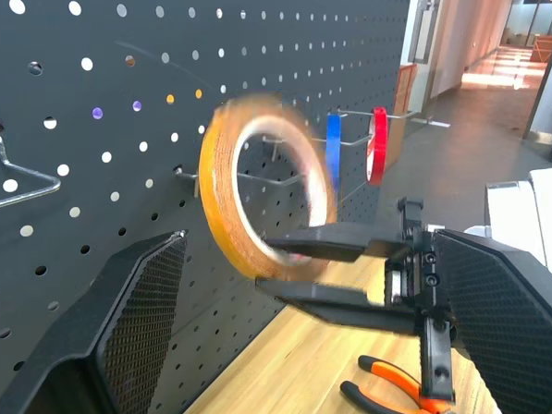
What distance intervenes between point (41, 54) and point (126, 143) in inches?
2.39

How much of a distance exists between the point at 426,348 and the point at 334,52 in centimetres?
32.1

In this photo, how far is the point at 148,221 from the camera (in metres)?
0.249

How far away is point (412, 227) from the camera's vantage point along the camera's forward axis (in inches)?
7.74

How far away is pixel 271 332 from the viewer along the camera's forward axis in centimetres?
39.4

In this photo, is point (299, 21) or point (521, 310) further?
point (299, 21)

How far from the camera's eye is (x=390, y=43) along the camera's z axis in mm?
523

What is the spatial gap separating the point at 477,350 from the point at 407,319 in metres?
0.114

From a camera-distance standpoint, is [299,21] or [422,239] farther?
[299,21]

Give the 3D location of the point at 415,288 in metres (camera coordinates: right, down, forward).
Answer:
(0.072, 0.043, 0.187)

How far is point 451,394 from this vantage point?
6.81 inches

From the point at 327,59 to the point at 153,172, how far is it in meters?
0.244

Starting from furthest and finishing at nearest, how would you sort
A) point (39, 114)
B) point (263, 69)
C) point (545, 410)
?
point (263, 69) > point (39, 114) > point (545, 410)

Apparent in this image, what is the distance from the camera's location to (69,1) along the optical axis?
0.166 m

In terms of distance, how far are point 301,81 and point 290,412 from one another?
31.2 centimetres

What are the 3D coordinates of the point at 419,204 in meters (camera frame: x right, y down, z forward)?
(0.085, -0.001, 0.215)

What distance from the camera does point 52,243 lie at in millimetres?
193

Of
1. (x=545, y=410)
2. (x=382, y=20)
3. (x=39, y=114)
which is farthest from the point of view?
(x=382, y=20)

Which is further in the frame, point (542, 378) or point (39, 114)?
point (39, 114)

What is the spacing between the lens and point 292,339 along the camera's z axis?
1.275 ft

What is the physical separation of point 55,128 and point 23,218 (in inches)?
1.84

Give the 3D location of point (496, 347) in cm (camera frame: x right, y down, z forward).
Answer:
(4.5, 2.9, 7.3)

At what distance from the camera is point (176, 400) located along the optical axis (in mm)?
328
